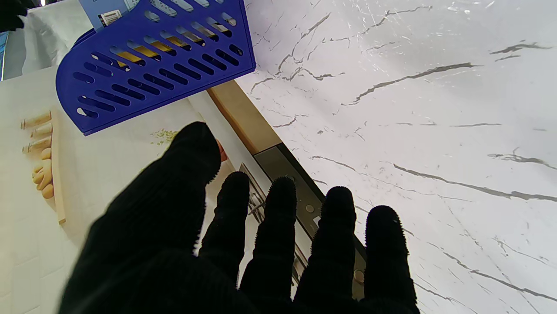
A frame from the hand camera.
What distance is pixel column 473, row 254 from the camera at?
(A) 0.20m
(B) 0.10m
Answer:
A
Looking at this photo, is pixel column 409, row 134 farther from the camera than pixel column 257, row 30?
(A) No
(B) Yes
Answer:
A
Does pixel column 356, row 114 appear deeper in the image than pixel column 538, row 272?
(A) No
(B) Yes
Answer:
B
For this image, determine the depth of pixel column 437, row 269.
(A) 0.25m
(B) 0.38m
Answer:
A
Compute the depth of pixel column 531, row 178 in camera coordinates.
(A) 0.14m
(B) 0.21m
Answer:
A
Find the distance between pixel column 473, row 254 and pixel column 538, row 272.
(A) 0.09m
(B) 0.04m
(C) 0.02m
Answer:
B
